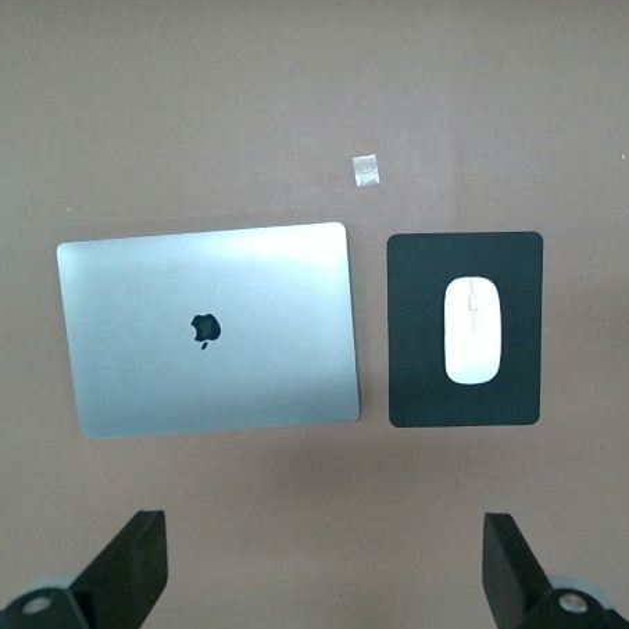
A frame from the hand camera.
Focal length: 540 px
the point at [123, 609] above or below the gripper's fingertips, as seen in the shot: below
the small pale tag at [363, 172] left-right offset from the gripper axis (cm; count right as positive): 1.3
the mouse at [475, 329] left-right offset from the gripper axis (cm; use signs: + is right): 13.2
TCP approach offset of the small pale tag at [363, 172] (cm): 40.7
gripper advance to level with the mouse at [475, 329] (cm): 41.0
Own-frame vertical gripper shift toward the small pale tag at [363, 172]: up
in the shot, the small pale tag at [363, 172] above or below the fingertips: above
